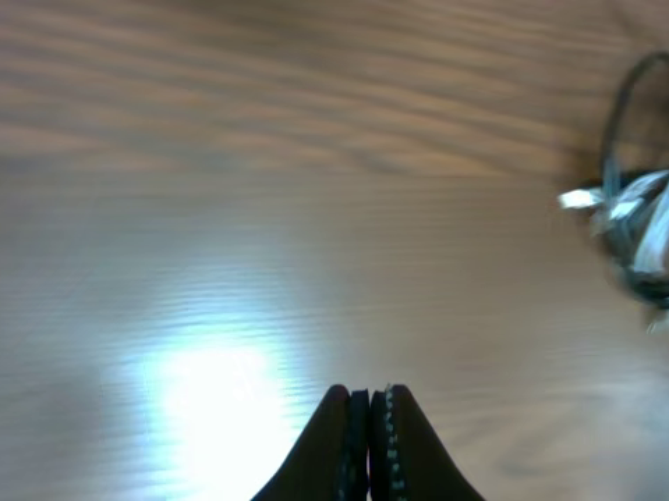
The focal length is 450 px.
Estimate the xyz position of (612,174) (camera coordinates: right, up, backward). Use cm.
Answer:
(19.0, 5.2, -29.4)

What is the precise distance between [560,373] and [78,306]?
32.1cm

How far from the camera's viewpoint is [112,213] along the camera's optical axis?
8.64 inches

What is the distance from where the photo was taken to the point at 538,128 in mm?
272

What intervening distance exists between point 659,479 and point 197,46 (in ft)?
1.733

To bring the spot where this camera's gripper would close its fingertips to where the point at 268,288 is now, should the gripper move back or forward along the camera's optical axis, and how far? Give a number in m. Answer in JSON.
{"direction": "forward", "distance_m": 0.155}

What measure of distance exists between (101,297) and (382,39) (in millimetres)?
191

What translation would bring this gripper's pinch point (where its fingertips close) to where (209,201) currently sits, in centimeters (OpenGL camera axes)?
(-6.8, 5.8, -13.5)

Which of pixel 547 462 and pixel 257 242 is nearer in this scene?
pixel 257 242

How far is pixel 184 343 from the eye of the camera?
245mm

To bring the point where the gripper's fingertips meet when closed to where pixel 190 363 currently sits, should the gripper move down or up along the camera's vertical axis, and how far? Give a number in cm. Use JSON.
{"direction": "down", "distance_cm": 2.7}

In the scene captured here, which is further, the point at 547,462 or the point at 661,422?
the point at 661,422

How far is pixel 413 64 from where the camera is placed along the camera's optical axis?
0.241 m

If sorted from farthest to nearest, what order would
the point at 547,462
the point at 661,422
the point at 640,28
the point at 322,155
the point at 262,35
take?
the point at 661,422, the point at 547,462, the point at 640,28, the point at 322,155, the point at 262,35

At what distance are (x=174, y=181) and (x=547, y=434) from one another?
327mm

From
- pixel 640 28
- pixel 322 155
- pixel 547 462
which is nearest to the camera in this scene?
pixel 322 155

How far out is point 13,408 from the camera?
23.0cm

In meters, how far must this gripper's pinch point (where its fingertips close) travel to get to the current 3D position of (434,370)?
0.216

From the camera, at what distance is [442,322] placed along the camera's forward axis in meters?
0.288

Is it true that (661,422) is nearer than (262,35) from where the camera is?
No

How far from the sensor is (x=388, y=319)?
27.7cm

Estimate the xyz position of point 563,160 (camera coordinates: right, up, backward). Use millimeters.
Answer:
(150, 59, -284)

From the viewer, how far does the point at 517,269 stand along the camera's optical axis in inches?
11.64

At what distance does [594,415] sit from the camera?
1.168 feet

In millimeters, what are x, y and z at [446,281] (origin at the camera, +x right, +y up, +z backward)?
(71, -20, -282)

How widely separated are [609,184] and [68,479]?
0.370 meters

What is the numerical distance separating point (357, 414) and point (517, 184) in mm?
236
